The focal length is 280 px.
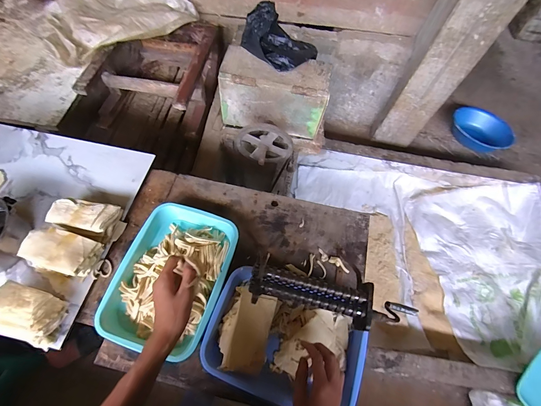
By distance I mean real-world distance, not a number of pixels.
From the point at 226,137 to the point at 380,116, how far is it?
3.939 ft

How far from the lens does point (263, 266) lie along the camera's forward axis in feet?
1.381

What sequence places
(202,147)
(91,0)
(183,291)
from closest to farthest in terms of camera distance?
(183,291) → (202,147) → (91,0)

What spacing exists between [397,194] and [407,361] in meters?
0.918

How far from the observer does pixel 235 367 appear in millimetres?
496

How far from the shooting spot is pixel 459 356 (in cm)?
134.8

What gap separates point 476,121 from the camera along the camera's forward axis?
1.983 m

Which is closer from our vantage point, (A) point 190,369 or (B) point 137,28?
(A) point 190,369

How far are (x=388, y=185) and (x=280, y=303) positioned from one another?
4.473ft

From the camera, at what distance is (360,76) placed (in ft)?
5.365

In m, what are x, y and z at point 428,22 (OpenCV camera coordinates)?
(0.775, -0.883, 1.392)

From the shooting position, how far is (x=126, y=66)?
1.411 m

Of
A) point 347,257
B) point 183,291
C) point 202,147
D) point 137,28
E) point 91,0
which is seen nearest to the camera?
point 183,291

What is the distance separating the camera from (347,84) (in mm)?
1691

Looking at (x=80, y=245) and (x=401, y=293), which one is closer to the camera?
(x=80, y=245)

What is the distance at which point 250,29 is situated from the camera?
34.15 inches

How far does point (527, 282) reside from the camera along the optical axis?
1.501 m

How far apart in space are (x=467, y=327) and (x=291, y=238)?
49.43 inches

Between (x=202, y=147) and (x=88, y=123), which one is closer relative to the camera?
(x=202, y=147)

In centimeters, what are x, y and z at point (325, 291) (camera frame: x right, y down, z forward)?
(8.2, 13.1, 42.1)

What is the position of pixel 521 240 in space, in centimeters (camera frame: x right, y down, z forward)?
(138.4, 20.4, 156.6)

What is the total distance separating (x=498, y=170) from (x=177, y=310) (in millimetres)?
1963

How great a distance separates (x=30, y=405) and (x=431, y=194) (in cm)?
220.4
